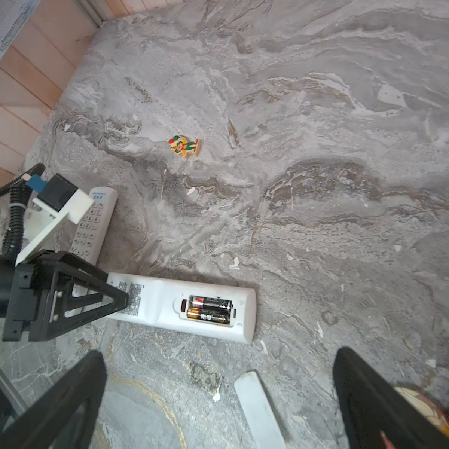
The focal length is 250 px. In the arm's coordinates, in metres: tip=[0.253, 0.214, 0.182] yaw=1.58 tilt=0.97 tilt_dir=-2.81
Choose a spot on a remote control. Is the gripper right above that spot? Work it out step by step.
Remote control: pixel (158, 305)
Going straight down, the gripper lands at: (289, 350)
Offset right in the image ~ -0.136 m
Offset up in the image ~ 0.044 m
Image right, in the arm's axes = (cos(yaw), sin(yaw)) = (cos(1.58), sin(1.58)) = (-0.009, 1.000)
Image up, in the arm's axes = (-sin(yaw), cos(yaw)) = (-1.000, -0.009)
Move = offset right * image right + offset up * image up = -0.136 * (-0.009, 1.000) + 0.044 * (-1.000, -0.009) = (-0.043, -0.136) m
Target = tip + move = (0.253, 0.214) + (-0.043, -0.136) = (0.210, 0.078) m
Length of the move = sqrt((-0.043)**2 + (-0.136)**2) = 0.143 m
Lined up (within 0.02 m)? 0.143 >= 0.02, so no
